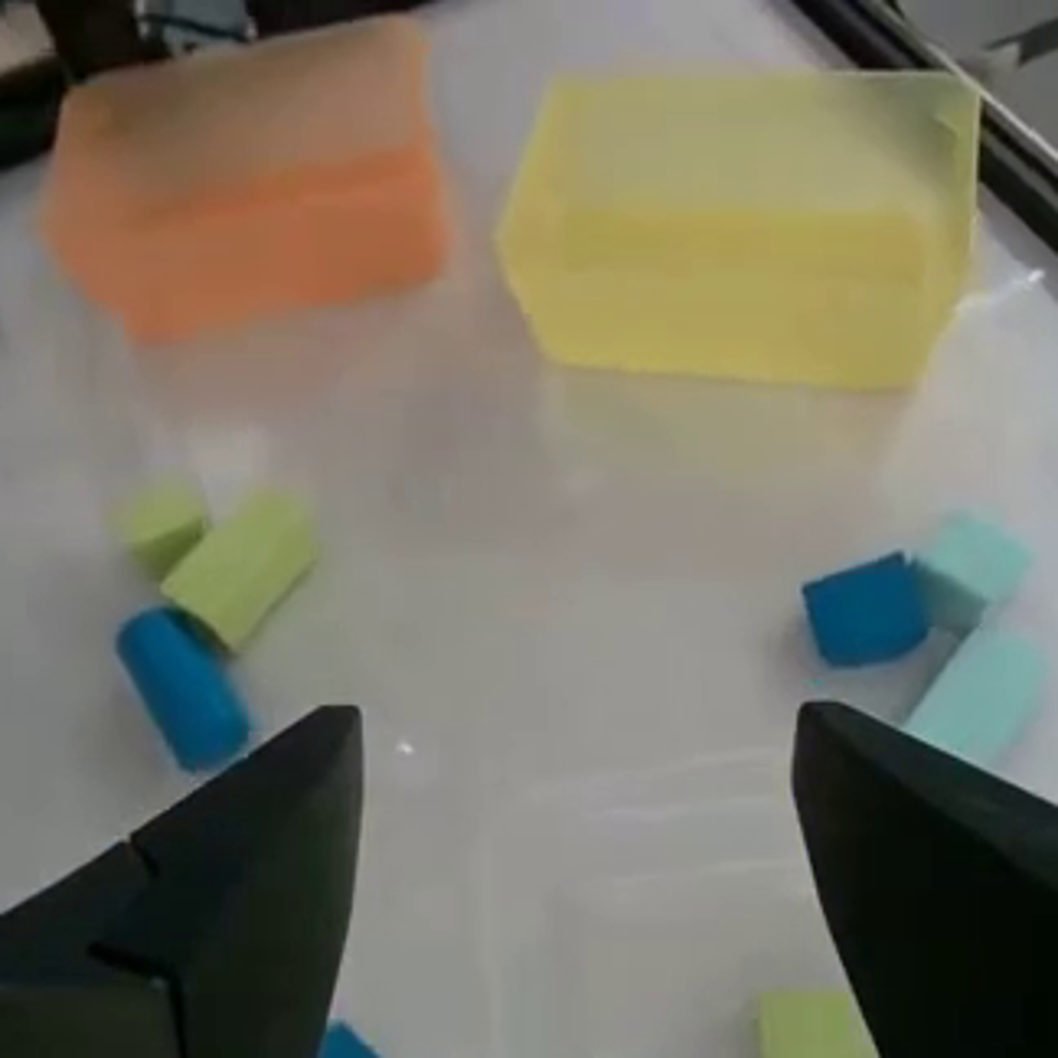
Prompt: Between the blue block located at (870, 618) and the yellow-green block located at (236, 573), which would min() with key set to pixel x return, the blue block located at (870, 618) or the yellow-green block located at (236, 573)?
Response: the yellow-green block

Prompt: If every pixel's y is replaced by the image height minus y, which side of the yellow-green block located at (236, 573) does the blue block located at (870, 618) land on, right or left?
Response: right

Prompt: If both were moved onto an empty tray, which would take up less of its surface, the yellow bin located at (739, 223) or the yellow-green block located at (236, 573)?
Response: the yellow-green block

